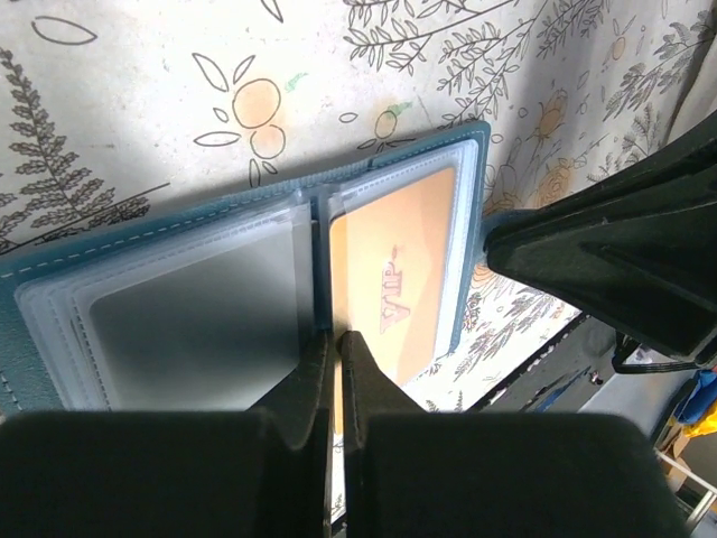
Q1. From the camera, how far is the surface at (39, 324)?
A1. The depth is 93 millimeters.

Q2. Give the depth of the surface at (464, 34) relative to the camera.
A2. Around 147 millimeters.

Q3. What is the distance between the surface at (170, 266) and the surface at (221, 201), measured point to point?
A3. 21 millimeters or so.

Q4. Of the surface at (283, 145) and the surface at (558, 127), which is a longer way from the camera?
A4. The surface at (558, 127) is more distant.

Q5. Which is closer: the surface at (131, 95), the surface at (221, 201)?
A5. Pretty sure it's the surface at (131, 95).

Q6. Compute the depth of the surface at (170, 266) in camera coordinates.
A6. 107 millimeters from the camera.

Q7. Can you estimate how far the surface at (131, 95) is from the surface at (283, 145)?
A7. Roughly 38 millimeters in a straight line.

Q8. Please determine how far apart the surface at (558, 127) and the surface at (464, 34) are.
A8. Best guess: 78 millimeters.

